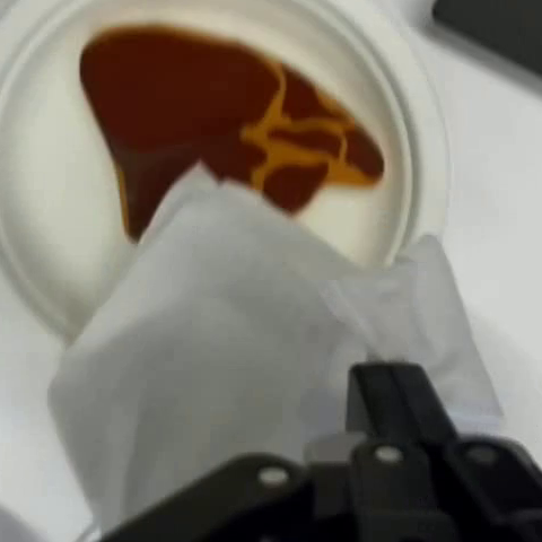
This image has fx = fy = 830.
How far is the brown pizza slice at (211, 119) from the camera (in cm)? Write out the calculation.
Physical size ≈ 7.4 cm
Endpoints: (101, 135), (336, 101)
Apparent size = √((336 - 101)² + (135 - 101)²) = 237 px
Depth = focal length · physical size / apparent size = 830 · 7.4 / 237 = 25.9 cm
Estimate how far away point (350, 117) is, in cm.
26.1
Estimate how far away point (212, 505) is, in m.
0.11
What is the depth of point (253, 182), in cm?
26.7
